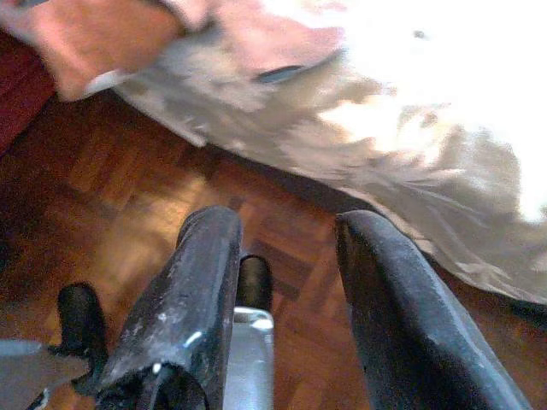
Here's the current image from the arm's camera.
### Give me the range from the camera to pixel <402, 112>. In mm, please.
267 mm.

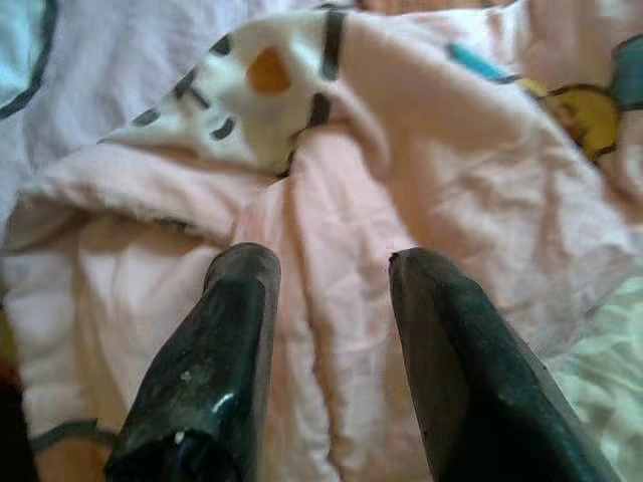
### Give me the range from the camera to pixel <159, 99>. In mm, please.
260 mm.

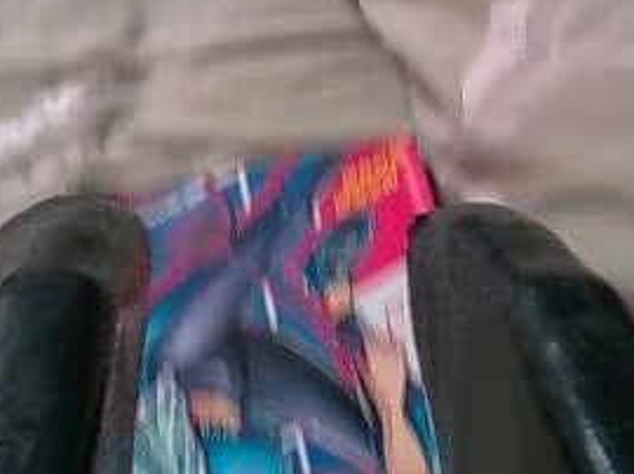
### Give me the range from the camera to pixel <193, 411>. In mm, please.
338 mm.

